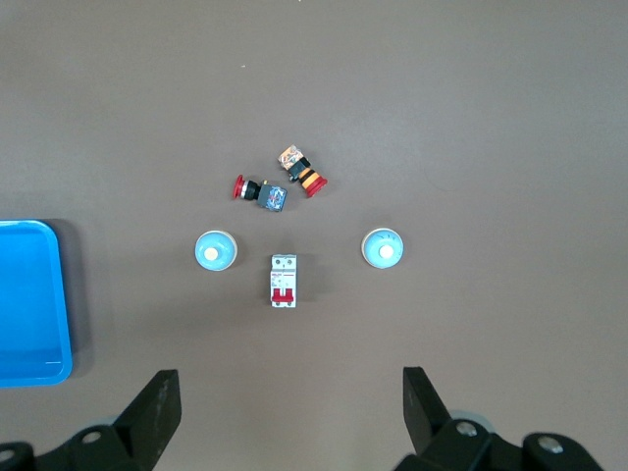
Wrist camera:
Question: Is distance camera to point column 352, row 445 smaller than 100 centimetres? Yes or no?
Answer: Yes.

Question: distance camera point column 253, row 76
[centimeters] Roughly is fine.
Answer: 57

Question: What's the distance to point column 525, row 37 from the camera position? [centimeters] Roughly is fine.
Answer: 57

